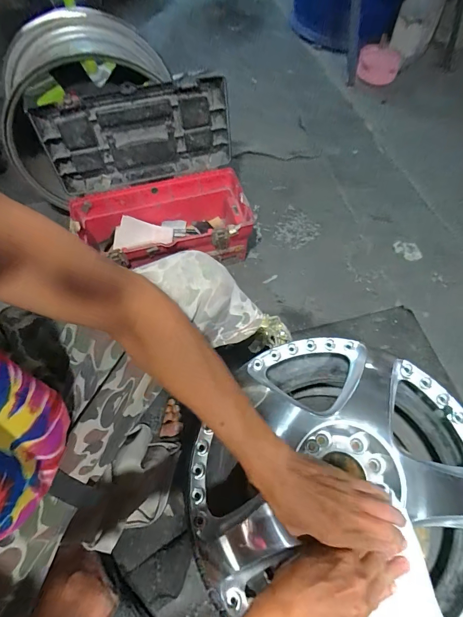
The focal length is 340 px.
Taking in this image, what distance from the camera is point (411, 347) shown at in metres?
0.83

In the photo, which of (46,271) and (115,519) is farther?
(115,519)

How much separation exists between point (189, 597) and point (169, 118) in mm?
980

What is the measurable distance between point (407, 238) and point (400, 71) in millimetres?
872

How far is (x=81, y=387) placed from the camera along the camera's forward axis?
0.40 m

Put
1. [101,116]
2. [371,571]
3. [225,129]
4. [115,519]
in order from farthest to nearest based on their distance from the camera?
[225,129], [101,116], [115,519], [371,571]

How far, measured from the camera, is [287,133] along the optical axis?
1245 millimetres

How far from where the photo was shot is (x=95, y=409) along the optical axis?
1.264ft

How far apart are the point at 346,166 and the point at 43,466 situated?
1.17m

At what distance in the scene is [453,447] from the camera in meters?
0.57

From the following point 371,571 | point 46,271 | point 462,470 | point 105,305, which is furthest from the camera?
point 462,470

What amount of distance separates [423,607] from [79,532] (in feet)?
1.64

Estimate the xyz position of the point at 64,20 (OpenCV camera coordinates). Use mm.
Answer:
(-383, -663, 782)

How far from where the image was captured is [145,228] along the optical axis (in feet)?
3.16

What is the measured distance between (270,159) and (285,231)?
0.33m

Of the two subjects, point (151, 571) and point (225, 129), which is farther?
point (225, 129)

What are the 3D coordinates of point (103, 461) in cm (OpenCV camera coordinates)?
(-15.3, 18.3, 40.7)

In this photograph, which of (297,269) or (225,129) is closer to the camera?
(225,129)

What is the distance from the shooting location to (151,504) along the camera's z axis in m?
0.68

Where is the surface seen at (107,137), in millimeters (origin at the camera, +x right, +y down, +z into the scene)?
(-291, -403, 802)

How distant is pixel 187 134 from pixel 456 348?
0.84 m

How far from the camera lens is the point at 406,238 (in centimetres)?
100.0

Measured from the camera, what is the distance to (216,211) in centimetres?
97.4
